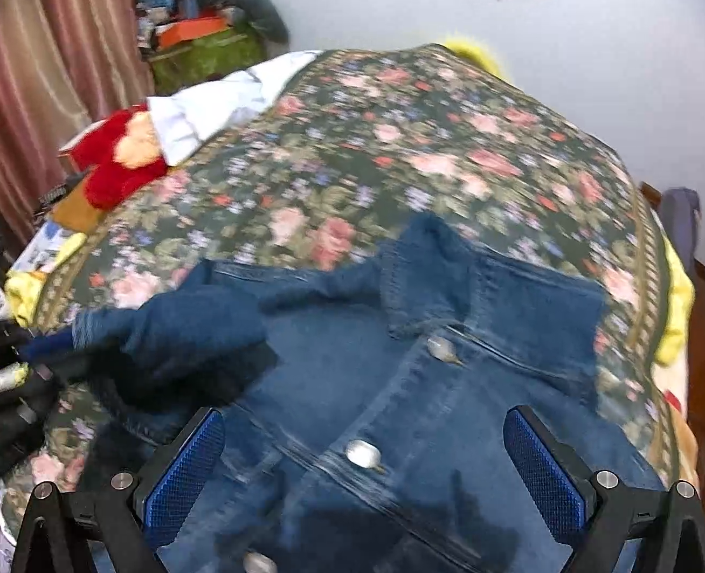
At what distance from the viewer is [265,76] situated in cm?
63.7

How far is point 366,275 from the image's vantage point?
0.908 feet

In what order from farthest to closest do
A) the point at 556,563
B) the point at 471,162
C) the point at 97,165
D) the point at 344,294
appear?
the point at 97,165
the point at 471,162
the point at 344,294
the point at 556,563

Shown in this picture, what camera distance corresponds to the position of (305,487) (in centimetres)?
17.8

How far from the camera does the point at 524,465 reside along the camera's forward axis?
0.282 feet

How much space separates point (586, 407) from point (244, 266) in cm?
36.3

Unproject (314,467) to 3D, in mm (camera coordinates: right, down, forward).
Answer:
(-25, 114, 187)

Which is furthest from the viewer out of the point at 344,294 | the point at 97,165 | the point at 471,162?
the point at 97,165

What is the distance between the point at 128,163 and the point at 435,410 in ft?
2.07

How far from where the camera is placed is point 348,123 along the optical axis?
1.687 ft

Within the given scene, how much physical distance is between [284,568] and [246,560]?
2.4cm

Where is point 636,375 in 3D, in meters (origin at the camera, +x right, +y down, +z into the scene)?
(0.246, 0.072, 0.201)

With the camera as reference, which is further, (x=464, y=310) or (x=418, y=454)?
(x=464, y=310)

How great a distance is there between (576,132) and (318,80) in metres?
0.51

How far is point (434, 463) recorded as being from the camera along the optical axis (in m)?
0.19

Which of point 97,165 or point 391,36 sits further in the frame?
point 391,36

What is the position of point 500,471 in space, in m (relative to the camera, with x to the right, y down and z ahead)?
(0.100, 0.124, 0.182)

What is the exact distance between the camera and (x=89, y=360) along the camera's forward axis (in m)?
0.13

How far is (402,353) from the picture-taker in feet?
0.82

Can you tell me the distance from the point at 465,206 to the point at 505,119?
13.87 inches

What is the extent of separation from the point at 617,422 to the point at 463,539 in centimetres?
16.1

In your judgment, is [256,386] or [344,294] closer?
[256,386]

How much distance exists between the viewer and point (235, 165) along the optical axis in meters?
0.42
